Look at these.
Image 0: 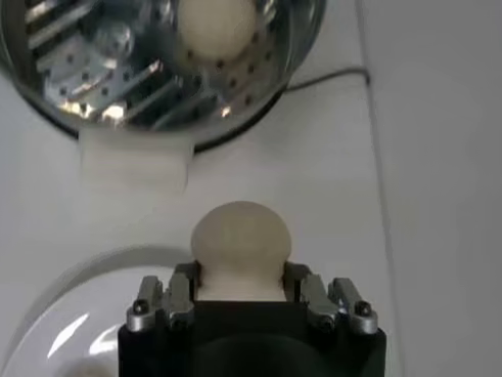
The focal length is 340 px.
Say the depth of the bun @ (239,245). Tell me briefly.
Maybe 8.5 inches.

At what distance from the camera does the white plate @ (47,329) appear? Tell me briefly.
Depth: 14.8 inches.

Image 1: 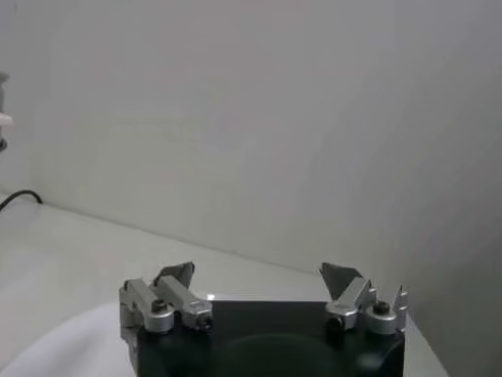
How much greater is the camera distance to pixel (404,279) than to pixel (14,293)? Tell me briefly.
Around 8.0 inches, I think.

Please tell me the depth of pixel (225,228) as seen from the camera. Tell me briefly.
Approximately 22.6 inches.

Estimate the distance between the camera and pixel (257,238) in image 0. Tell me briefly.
Close to 8.7 inches.

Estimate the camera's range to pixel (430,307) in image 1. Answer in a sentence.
It's about 22.1 inches away.

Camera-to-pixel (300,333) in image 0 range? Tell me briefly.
5.8 inches or so.

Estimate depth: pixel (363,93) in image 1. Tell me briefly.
Maybe 19.8 inches.

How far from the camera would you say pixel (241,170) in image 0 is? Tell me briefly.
Roughly 19.5 inches.

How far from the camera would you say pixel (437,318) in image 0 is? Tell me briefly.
15.8 inches.

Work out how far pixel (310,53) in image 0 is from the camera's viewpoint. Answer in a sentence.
The camera is 22.2 inches from pixel (310,53) in image 0.

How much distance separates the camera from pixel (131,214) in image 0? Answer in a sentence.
Its depth is about 17.6 inches.

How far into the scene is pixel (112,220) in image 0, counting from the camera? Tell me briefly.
About 17.4 inches.

